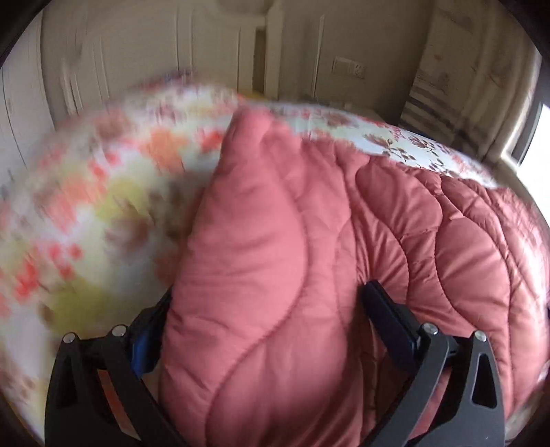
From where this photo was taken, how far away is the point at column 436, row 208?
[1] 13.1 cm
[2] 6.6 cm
1
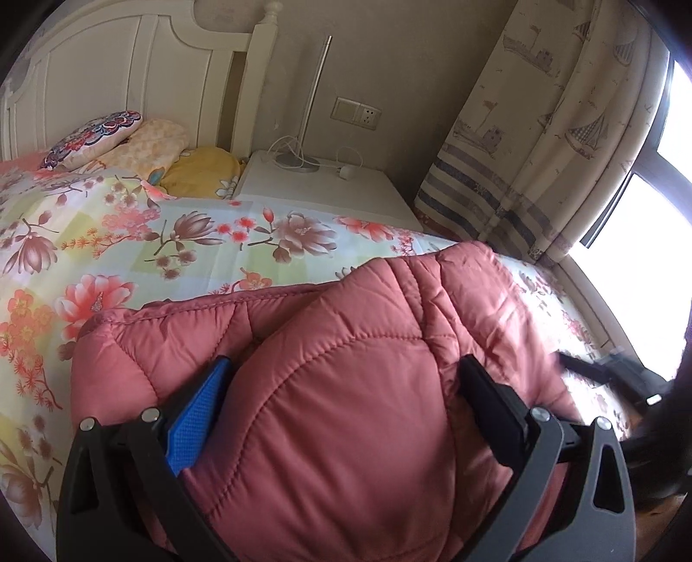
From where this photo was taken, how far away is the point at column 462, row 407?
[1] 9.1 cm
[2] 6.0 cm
1
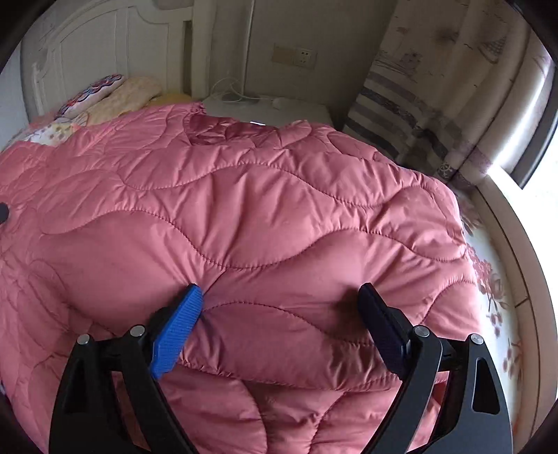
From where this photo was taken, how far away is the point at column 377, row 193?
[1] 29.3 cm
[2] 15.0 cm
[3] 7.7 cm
2
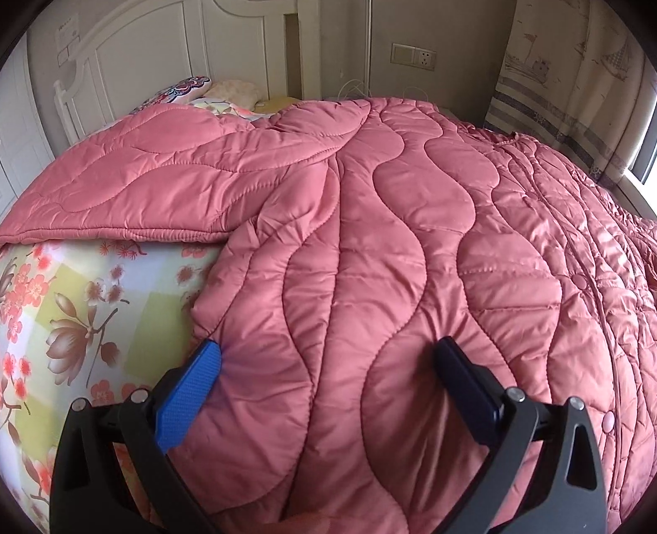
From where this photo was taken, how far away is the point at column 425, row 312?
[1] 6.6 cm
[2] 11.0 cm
2
